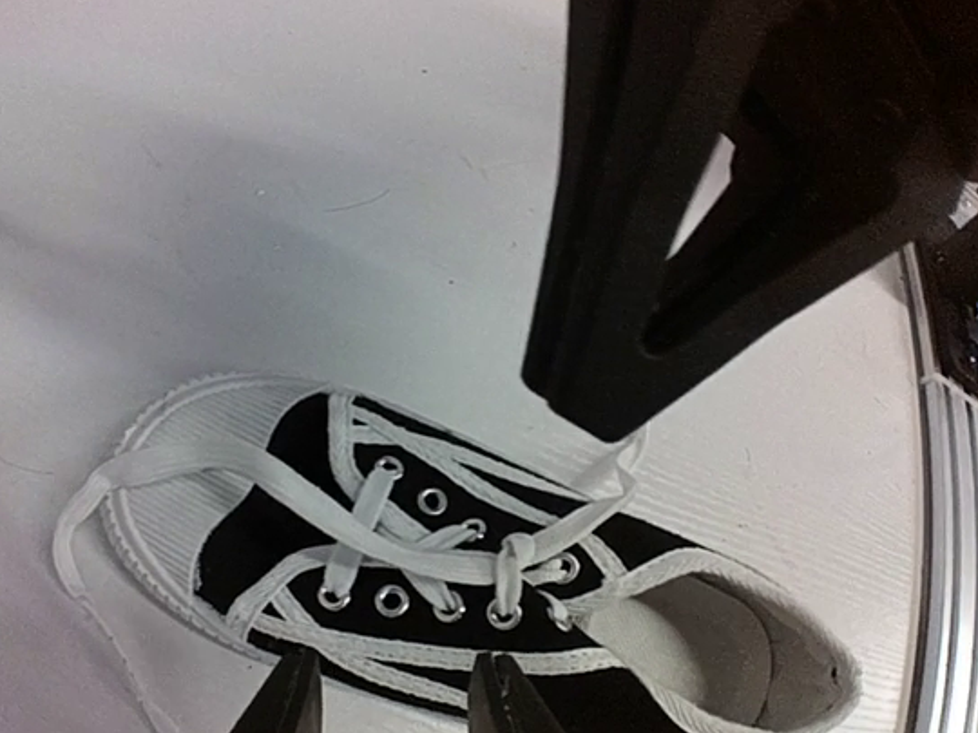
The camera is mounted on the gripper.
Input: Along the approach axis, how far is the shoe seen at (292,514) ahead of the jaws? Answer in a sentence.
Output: The shoe seen at (292,514) lies ahead of the gripper tips, along the gripper axis, by 7 cm.
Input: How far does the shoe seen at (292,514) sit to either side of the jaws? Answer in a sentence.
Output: The off-center distance of the shoe seen at (292,514) from the gripper centerline is 3 cm to the left.
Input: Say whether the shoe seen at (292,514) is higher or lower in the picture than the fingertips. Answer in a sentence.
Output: The shoe seen at (292,514) is higher in the picture.
